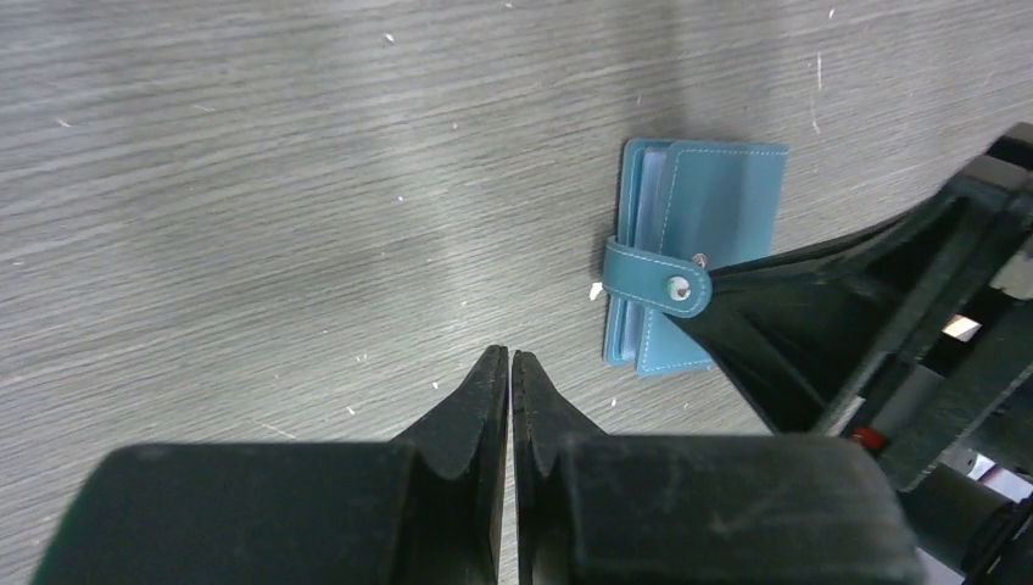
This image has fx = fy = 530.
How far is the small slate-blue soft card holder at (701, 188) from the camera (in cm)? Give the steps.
Actual size: about 10.6 cm
Opposite edges: (665, 372), (707, 142)
Size in the image = sqrt((707 - 665)^2 + (372 - 142)^2) = 234 px
Depth = focal length * actual size / size in the image = 530 * 10.6 / 234 = 24.0 cm
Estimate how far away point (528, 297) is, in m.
0.22
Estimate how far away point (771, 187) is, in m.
0.24
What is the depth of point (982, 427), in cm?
13.9
